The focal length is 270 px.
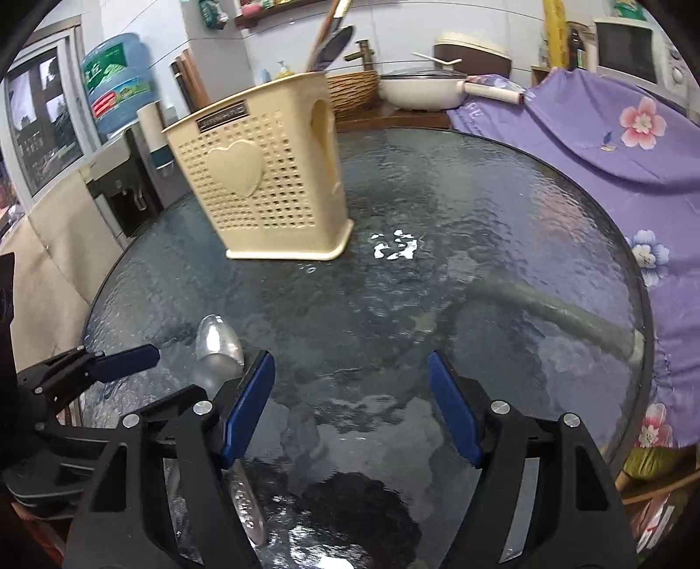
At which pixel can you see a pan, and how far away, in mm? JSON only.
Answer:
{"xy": [420, 94], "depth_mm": 611}

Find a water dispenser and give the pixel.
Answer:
(118, 87)

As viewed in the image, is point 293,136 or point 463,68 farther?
point 463,68

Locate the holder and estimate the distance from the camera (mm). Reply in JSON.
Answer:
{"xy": [262, 175], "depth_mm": 189}

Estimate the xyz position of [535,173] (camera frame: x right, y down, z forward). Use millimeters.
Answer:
(288, -169, 317)

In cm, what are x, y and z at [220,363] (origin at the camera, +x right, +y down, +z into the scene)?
(-8.9, 5.6, 16.5)

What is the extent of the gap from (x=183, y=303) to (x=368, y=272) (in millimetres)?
190

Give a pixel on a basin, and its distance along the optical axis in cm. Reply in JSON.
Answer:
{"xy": [354, 87], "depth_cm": 67.4}

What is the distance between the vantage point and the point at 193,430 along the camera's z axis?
2.39 inches

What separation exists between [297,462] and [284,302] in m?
0.126

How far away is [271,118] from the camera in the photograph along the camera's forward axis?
5.94 inches

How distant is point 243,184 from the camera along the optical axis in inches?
7.78

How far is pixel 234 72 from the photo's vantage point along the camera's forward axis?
81.7cm

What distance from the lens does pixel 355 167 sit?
397 mm

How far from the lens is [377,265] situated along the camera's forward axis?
226 millimetres

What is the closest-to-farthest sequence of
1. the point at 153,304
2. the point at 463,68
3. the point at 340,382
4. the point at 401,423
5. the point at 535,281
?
the point at 401,423 → the point at 340,382 → the point at 535,281 → the point at 153,304 → the point at 463,68

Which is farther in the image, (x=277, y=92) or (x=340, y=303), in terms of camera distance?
(x=340, y=303)

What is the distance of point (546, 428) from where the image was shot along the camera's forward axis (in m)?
0.063

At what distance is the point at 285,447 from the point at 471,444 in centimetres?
11.0

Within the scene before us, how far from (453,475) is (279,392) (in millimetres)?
116

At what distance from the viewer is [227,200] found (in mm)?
217
